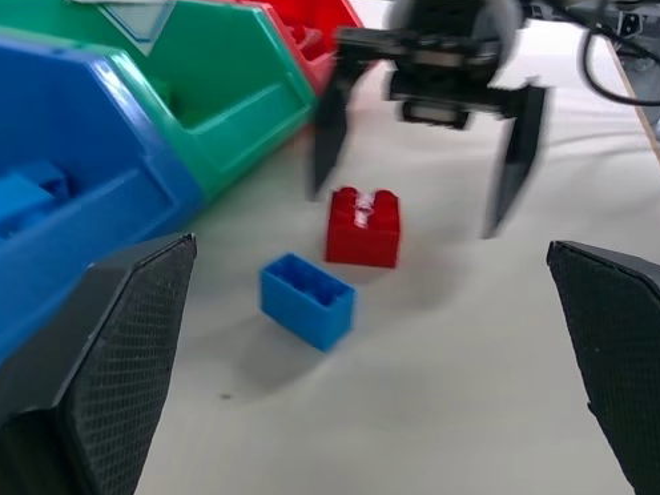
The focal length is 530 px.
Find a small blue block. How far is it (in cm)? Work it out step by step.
Pixel: (302, 298)
Opposite edges: (261, 271), (350, 328)
Apparent span = √((350 - 261)² + (328 - 271)²) = 106 px
Actual span ≈ 3.6 cm
Depth = focal length · actual span / apparent span = 530 · 3.6 / 106 = 18.0 cm
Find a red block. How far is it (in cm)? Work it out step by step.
Pixel: (365, 222)
Opposite edges: (328, 224), (399, 230)
Apparent span = √((399 - 328)² + (230 - 224)²) = 71 px
Actual span ≈ 2.8 cm
Depth = focal length · actual span / apparent span = 530 · 2.8 / 71 = 20.9 cm
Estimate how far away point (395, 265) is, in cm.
22.2
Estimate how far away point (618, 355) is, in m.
0.078
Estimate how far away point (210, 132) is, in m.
0.222
